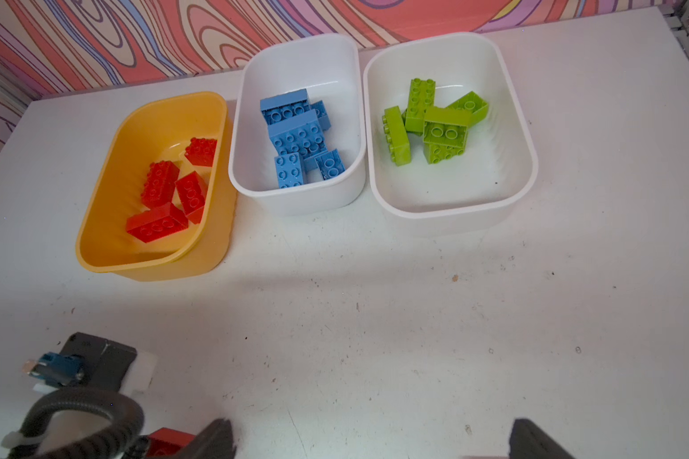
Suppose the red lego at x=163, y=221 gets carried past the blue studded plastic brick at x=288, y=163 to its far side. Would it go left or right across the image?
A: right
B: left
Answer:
A
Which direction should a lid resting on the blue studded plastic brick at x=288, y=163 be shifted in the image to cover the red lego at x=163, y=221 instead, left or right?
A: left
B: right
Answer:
A
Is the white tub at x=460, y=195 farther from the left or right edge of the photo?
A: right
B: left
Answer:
B
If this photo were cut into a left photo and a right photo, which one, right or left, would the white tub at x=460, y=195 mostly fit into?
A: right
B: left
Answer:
A
